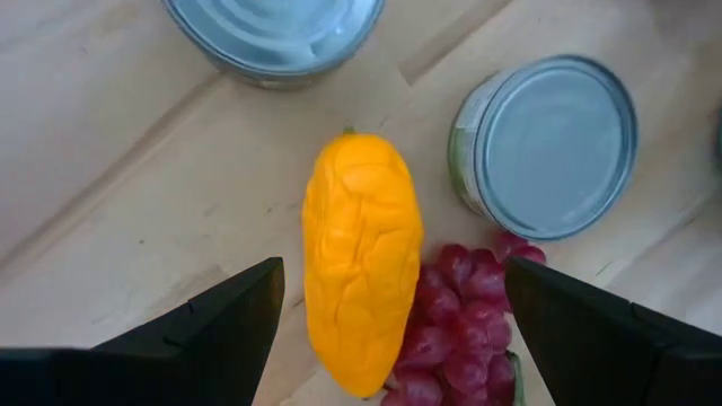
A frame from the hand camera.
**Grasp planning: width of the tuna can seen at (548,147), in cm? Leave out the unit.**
9.1

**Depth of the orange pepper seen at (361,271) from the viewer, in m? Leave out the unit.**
0.141

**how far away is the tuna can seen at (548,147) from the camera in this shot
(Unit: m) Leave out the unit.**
0.168

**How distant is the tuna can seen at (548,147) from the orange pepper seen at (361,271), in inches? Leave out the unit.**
4.1

